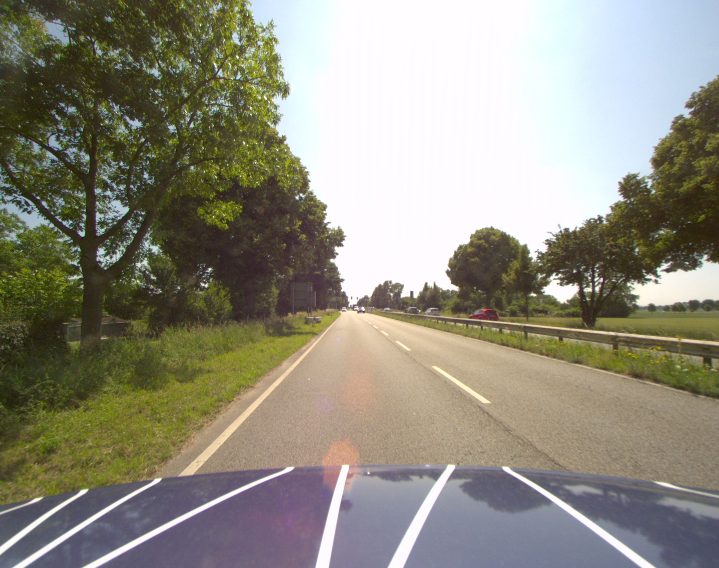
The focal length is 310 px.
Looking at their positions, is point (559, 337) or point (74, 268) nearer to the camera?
point (74, 268)

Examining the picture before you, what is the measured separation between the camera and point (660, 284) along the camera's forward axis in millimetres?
24073

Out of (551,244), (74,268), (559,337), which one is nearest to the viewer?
(74,268)

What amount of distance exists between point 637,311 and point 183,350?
103 meters

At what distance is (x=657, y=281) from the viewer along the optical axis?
955 inches

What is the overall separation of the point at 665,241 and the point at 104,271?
29.7 meters

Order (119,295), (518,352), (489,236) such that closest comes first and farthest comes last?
(119,295) → (518,352) → (489,236)

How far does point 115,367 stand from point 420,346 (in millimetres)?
9971

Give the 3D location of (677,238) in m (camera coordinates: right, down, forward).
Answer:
(18.79, -2.59, 19.67)

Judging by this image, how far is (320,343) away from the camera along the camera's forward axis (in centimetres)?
1429

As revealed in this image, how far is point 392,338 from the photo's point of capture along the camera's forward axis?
15760 millimetres

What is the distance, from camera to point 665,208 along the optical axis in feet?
53.9

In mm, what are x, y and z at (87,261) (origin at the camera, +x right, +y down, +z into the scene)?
(-7372, -600, 8212)

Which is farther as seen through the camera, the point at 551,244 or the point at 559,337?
the point at 551,244

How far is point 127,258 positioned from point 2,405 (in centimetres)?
573

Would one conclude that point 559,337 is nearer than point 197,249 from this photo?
Yes

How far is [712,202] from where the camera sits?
15296 mm

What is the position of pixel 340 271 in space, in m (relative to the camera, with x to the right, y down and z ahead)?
(-3.99, -2.35, 64.05)

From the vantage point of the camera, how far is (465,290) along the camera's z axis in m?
64.6

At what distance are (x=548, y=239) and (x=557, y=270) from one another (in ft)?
11.0

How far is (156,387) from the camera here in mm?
5929

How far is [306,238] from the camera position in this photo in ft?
64.9

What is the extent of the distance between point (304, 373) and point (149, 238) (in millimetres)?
6201
